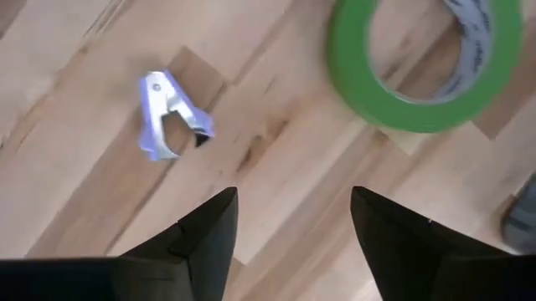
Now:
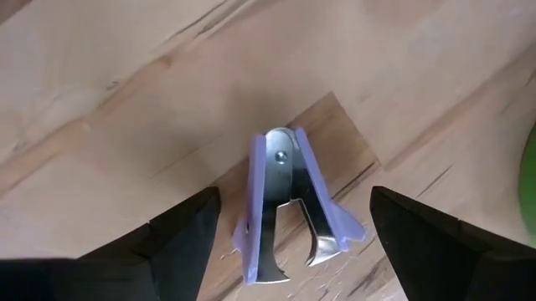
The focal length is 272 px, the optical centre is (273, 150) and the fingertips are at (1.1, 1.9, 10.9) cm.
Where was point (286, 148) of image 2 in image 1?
[159, 82]
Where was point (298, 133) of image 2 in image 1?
[165, 72]
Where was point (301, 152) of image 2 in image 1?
[168, 82]
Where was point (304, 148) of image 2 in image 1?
[169, 80]
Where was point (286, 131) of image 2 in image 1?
[157, 73]
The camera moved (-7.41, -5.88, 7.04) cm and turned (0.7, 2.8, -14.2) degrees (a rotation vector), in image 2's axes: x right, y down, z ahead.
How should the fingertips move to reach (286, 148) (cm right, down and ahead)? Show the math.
Same point in image 1: (159, 82)
Lens distortion: small
Corrected for the turn = (159, 82) rotated by (-0.7, -2.8, 14.2) degrees = (164, 56)
Shift in x = 164 − 286 = -122 px
Pixels from centre = 164 − 273 = -109 px
Depth = (focal length × move right − pixels from centre × move ahead) / shift = (272 × (-7.41) − (-109) × 7.04) / (-122) = (-2015.52 − (-767.36)) / (-122) = -1248.16 / (-122) = 10.2 cm
Right of the camera = (x − centre x) × depth / focal length = (286 − 273) × 10.2 / 272 = 0.5 cm
Down from the camera = (y − centre y) × depth / focal length = (148 − 150) × 10.2 / 272 = -0.1 cm
From the fingertips = (right, down, depth) − fingertips = (0.5, -0.1, 10.2) − (1.1, 1.9, 10.9) = (-0.6, -2.0, -0.7) cm
Between the fingers? no
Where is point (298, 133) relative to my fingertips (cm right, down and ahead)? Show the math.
Same point in image 1: (165, 72)
Lens distortion: small
Corrected for the turn = (165, 72) rotated by (-0.7, -2.8, 14.2) degrees = (172, 48)
Shift in x = 172 − 298 = -126 px
Pixels from centre = 172 − 273 = -101 px
Depth = (focal length × move right − pixels from centre × move ahead) / shift = (272 × (-7.41) − (-101) × 7.04) / (-126) = (-2015.52 − (-711.04)) / (-126) = -1304.48 / (-126) = 10.4 cm
Right of the camera = (x − centre x) × depth / focal length = (298 − 273) × 10.4 / 272 = 1.0 cm
Down from the camera = (y − centre y) × depth / focal length = (133 − 150) × 10.4 / 272 = -0.7 cm
From the fingertips = (right, down, depth) − fingertips = (1.0, -0.7, 10.4) − (1.1, 1.9, 10.9) = (-0.1, -2.6, -0.5) cm
Between the fingers? no
